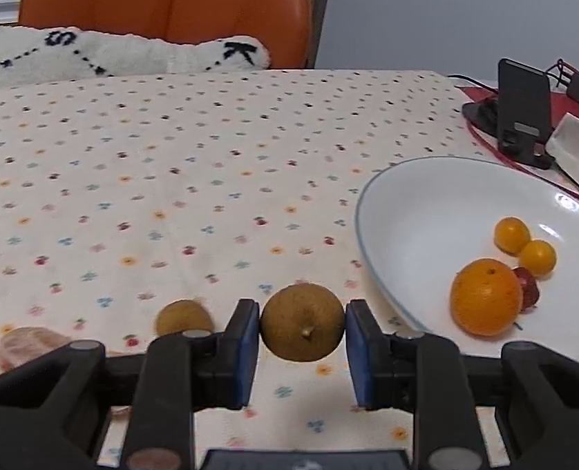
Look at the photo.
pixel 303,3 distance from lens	68 cm.
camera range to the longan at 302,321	14 cm.
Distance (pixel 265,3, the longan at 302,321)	67 cm.
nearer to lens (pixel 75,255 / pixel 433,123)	Pixel 75,255.
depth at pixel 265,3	70 cm.
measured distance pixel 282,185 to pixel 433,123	22 cm.
